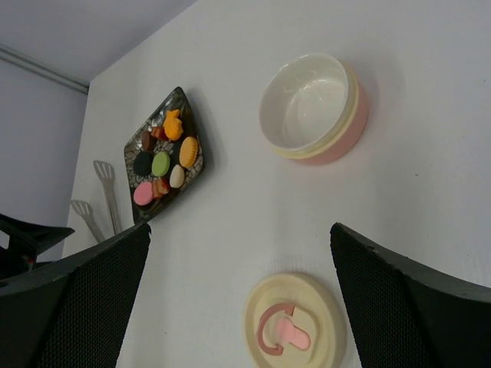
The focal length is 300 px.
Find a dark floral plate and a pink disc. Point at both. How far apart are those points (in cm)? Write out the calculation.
Dark floral plate: pixel (176, 100), depth ~ 52.1 cm
Pink disc: pixel (142, 195), depth ~ 53.1 cm
Offset in the image plane ~ 17.8 cm
Depth offset = 53.1 - 52.1 = 1.0 cm
Straight-line distance = sqrt(offset in the image plane**2 + depth offset**2) = sqrt(17.8**2 + 1.0**2) = 17.8 cm
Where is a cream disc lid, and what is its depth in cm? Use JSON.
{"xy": [294, 321], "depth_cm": 31.0}
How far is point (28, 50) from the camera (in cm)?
77.1
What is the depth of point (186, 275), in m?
0.451
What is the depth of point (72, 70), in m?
0.851
